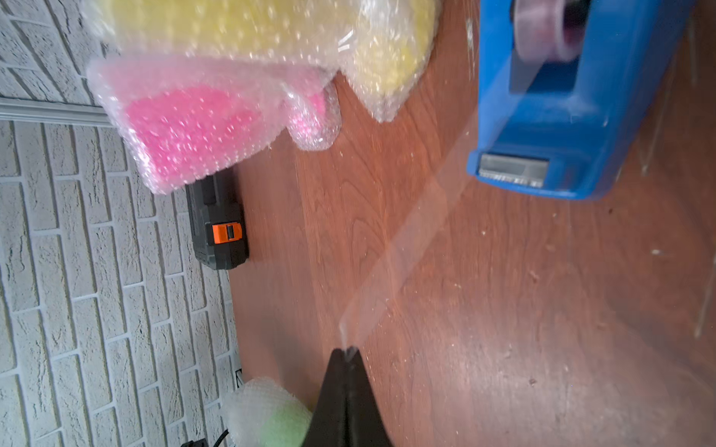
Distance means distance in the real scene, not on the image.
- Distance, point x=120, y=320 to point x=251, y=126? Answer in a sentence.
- The distance from point x=120, y=320 to point x=251, y=126 is 0.736 meters.
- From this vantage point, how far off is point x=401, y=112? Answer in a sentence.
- Along the camera's viewing axis, point x=401, y=112 is 0.194 meters out.
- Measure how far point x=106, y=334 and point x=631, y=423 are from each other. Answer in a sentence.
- The segment joining point x=106, y=334 and point x=631, y=423 has a length of 0.920 meters.
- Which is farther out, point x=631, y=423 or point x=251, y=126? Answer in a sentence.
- Of point x=631, y=423 and point x=251, y=126, the more remote from the camera is point x=251, y=126.
